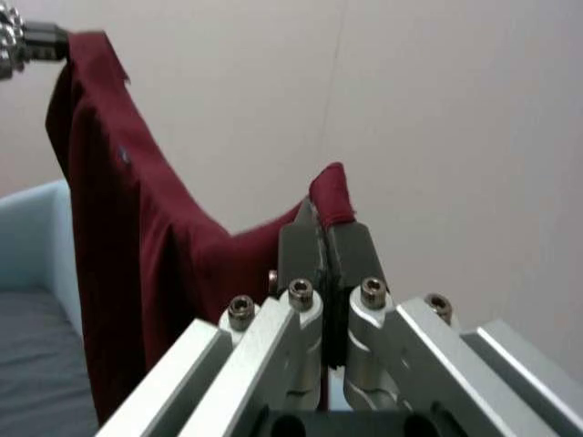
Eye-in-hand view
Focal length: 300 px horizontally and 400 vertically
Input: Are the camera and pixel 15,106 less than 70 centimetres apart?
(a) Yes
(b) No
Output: b
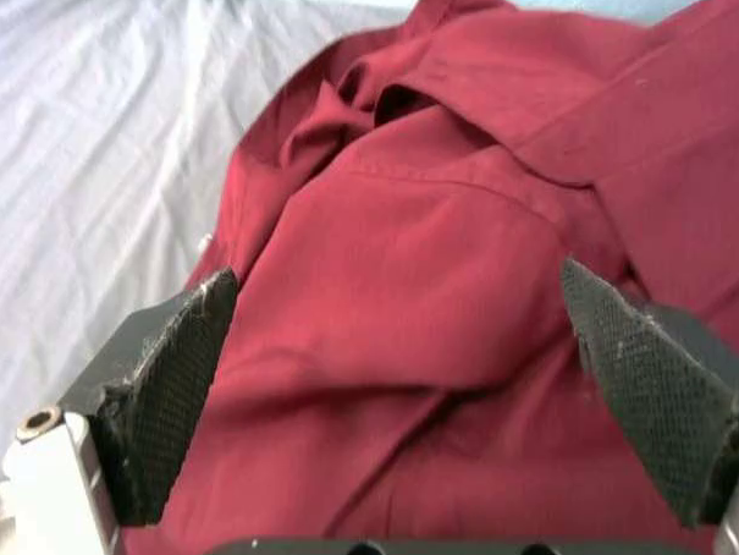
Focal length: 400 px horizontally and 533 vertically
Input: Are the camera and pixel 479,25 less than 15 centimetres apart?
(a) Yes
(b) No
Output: b
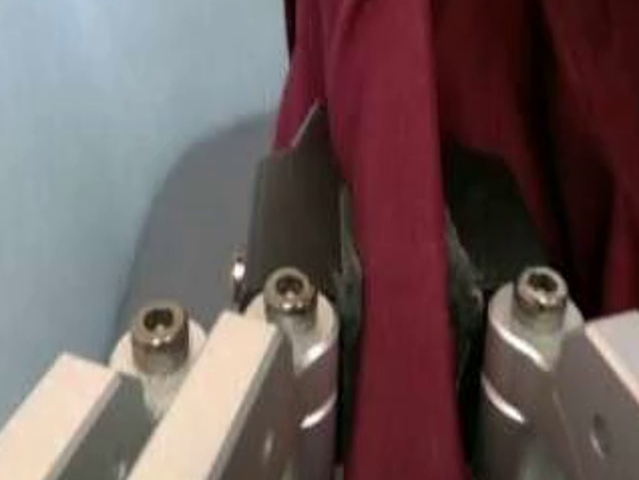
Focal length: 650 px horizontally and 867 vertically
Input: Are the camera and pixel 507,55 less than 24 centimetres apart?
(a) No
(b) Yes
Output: b
